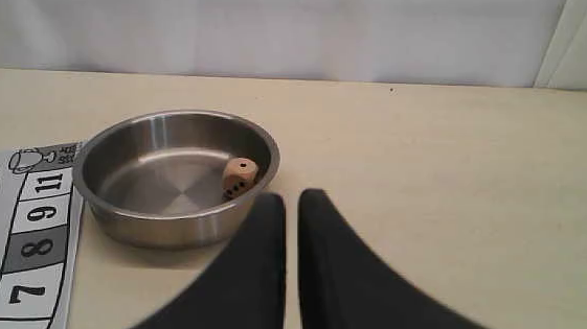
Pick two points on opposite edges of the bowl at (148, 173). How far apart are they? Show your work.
Physical size ~ 16.3 cm
Edge pixels: (73, 179), (270, 179)
Apparent size = 270 - 73 = 197 px
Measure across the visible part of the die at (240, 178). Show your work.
Physical size ~ 3.1 cm
Edge pixels: (222, 178), (254, 178)
Apparent size = 254 - 222 = 32 px
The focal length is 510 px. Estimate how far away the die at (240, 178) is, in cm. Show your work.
Depth = focal length * physical size / apparent size = 510 * 3.1 / 32 = 49.4 cm
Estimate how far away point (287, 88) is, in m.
0.71
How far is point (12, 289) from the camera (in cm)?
38.2
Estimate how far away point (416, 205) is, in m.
0.48
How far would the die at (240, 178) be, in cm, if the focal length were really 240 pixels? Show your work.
Depth = focal length * physical size / apparent size = 240 * 3.1 / 32 = 23.2 cm
